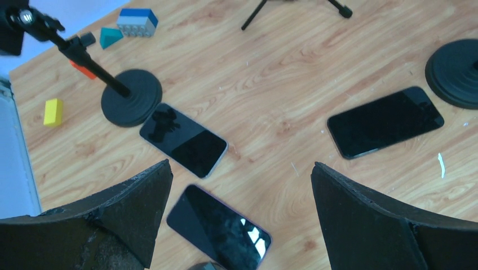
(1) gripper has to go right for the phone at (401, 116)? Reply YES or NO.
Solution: YES
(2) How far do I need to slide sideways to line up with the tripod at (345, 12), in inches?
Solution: Something like 6.9 inches to the right.
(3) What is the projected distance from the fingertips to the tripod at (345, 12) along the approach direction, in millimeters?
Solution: 347 millimeters.
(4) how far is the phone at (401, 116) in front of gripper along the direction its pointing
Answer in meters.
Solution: 0.163 meters forward.
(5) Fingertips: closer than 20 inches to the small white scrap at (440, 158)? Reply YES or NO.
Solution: YES
